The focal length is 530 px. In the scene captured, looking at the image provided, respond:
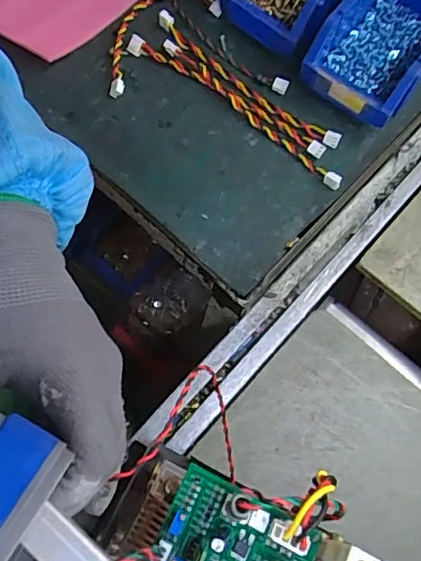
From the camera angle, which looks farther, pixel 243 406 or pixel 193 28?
pixel 193 28

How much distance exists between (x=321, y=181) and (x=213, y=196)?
10.8 centimetres

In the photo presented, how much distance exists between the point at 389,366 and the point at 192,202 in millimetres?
233

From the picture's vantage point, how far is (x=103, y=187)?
519 millimetres

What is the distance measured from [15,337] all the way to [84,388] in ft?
0.130

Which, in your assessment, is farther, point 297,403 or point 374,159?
point 374,159

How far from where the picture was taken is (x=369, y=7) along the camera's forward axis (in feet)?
1.913

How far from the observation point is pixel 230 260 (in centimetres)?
48.9

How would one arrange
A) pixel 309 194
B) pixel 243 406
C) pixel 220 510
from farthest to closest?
1. pixel 309 194
2. pixel 243 406
3. pixel 220 510

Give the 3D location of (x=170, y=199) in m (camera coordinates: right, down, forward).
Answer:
(-0.038, -0.078, 0.507)

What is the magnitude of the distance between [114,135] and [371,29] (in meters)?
0.308

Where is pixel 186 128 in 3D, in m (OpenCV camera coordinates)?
(-0.024, -0.154, 0.534)

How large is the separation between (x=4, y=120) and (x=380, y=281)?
374 millimetres

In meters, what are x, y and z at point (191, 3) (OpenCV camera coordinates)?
(-0.021, -0.309, 0.585)

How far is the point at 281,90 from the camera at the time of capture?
0.561 metres

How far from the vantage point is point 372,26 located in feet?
1.922

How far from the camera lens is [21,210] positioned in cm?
27.0

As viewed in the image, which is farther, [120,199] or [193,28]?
[193,28]

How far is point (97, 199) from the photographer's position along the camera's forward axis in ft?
2.881

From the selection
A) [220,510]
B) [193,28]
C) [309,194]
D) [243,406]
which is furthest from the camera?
[193,28]

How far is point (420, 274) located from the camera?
1.702 ft

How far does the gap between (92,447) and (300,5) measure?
1.751 ft

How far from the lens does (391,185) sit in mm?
558
